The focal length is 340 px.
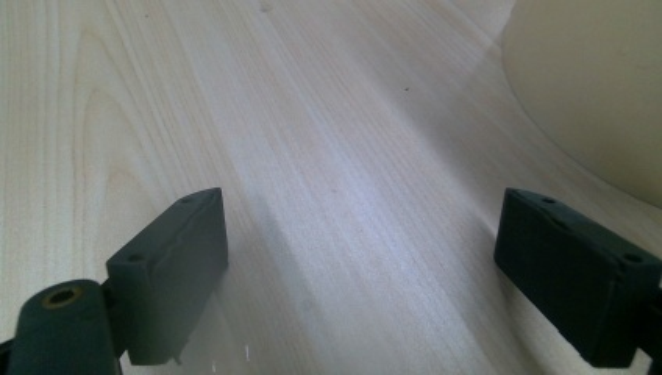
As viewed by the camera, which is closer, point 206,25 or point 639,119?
point 639,119

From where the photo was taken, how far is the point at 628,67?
0.300 ft

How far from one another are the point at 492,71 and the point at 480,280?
89mm

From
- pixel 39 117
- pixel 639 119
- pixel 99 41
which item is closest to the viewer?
pixel 639 119

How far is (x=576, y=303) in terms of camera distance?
0.063 meters

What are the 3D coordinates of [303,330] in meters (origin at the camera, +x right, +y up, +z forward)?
(-0.007, -0.039, 0.092)

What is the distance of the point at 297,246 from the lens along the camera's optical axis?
0.104m

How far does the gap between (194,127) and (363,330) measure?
92mm

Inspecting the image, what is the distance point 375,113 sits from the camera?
0.129m

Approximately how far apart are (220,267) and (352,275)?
1.50 inches

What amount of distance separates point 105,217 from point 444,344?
10.9 cm

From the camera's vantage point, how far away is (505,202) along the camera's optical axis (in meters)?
0.084

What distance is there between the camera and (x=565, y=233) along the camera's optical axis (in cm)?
6.6

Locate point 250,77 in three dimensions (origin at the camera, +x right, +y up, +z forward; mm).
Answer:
(-33, 45, 138)

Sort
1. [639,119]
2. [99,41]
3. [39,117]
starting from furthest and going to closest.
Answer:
[99,41]
[39,117]
[639,119]

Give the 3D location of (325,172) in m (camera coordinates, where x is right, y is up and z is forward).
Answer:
(-0.002, 0.005, 0.116)

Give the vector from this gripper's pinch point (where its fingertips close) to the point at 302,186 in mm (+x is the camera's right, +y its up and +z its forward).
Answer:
(-18, 7, 1)

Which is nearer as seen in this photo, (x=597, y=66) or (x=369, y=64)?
(x=597, y=66)

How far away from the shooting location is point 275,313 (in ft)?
0.309

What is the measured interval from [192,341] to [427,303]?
65mm

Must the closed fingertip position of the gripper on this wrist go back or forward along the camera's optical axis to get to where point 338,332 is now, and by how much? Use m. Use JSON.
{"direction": "back", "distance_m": 0.020}

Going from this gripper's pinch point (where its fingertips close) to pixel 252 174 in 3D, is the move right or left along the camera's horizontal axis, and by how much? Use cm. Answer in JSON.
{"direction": "left", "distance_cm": 3.6}

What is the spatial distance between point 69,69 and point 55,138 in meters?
0.037

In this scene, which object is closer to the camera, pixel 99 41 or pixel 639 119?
pixel 639 119

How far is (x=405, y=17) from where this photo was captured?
0.156 m

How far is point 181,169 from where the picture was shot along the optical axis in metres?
0.117

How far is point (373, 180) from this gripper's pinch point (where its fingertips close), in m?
0.011
